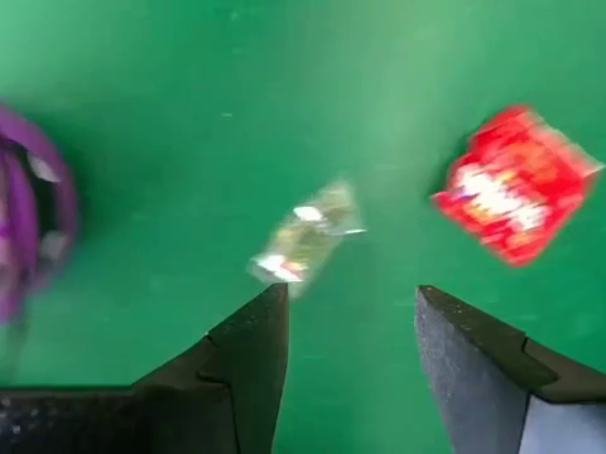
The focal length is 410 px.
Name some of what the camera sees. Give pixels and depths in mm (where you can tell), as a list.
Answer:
- clear-wrapped candy (306, 233)
- red-wrapped candy (515, 186): 232 mm

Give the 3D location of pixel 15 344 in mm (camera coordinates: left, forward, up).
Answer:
(172, 249, -71)

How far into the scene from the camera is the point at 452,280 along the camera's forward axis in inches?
9.77

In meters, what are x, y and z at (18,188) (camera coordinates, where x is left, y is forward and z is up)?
(0.110, 0.161, 0.015)

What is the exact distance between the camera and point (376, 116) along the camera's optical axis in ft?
0.763

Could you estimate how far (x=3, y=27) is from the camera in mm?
222

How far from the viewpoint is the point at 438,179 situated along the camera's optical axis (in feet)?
0.783

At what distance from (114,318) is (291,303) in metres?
0.106

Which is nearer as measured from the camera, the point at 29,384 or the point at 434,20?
the point at 434,20

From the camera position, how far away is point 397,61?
0.749 feet

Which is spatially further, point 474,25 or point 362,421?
point 362,421

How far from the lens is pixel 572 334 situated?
0.255m

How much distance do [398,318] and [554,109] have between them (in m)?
0.155

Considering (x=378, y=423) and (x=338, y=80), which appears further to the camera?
(x=378, y=423)

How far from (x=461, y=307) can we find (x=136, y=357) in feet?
0.722

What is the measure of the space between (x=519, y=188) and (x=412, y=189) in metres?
0.062

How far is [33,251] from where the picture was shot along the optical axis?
17.5cm

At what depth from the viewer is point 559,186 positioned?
0.235 meters
